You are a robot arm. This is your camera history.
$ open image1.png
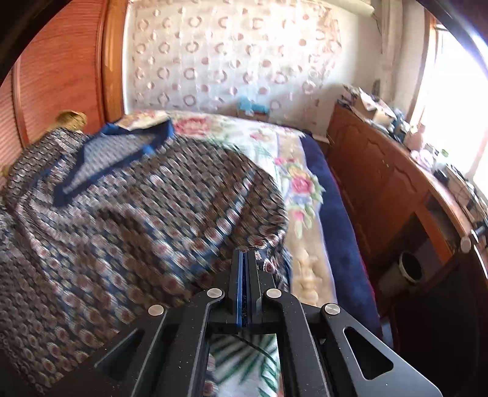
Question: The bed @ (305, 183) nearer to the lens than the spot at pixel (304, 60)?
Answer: yes

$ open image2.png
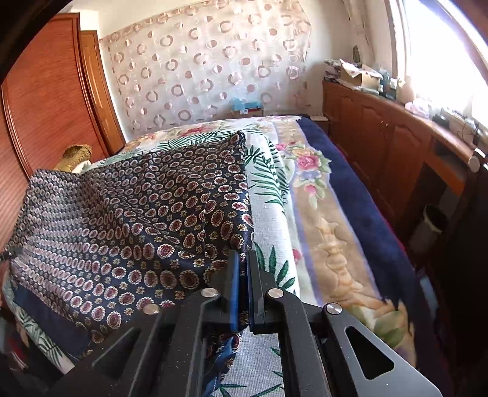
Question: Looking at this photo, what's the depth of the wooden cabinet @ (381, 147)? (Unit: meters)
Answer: ~0.95 m

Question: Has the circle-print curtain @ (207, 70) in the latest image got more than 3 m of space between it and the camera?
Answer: no

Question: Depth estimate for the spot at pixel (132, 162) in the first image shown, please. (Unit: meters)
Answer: ~0.26 m

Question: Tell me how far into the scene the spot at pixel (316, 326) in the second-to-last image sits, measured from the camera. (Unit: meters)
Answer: ~0.06 m

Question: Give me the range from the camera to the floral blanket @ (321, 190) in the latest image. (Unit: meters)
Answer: ~0.65 m

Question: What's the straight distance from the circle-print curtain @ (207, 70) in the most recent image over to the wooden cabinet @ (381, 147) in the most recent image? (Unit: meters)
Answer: ~1.72 m

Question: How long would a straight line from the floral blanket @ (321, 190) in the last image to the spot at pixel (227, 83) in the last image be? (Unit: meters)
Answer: ~1.65 m

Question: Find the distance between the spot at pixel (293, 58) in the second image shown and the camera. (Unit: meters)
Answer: ~1.42 m

